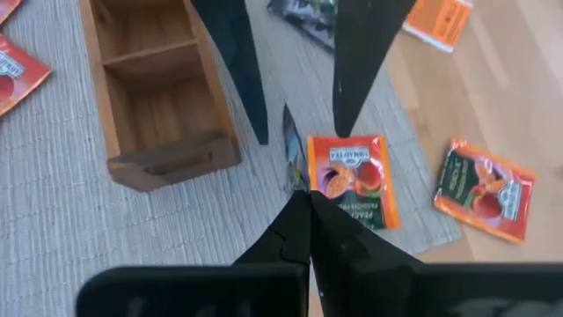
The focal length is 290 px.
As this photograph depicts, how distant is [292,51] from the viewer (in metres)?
0.26

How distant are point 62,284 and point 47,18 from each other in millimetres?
221

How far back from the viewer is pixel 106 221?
0.21 metres

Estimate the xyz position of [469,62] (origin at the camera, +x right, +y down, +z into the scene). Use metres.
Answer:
(0.178, -0.090, 0.269)

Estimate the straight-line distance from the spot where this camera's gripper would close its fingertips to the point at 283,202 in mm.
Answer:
111

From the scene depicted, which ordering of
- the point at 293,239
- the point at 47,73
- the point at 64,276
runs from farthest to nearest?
the point at 47,73 > the point at 64,276 > the point at 293,239

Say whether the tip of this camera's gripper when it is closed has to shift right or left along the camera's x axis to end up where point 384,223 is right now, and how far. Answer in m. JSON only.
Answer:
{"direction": "right", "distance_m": 0.068}

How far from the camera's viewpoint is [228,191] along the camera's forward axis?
0.714ft

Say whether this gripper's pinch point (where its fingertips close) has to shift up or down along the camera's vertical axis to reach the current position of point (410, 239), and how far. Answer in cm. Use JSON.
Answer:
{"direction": "down", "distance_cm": 4.2}

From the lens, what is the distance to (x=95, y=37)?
7.92 inches

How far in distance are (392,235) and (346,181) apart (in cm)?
5.3

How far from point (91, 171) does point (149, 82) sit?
0.08 metres

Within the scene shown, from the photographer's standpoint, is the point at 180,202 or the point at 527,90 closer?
the point at 180,202

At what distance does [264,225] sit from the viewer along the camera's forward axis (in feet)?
0.70

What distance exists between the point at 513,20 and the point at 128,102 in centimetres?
37.1

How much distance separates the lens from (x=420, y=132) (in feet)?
0.80

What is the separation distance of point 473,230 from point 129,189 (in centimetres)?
26.6

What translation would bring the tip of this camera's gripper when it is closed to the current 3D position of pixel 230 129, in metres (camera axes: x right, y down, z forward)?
(-0.042, -0.036, 0.070)

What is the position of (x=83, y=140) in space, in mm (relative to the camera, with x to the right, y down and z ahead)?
(-154, -14, 221)

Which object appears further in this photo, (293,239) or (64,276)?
(64,276)

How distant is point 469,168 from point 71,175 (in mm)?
313

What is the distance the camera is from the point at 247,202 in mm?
216

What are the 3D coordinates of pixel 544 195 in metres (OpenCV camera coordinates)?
(0.217, 0.030, 0.233)

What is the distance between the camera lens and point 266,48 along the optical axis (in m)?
0.26

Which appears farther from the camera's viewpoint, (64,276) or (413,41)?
(413,41)

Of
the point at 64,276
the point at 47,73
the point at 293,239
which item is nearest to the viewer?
the point at 293,239

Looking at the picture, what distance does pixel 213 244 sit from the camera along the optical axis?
0.674ft
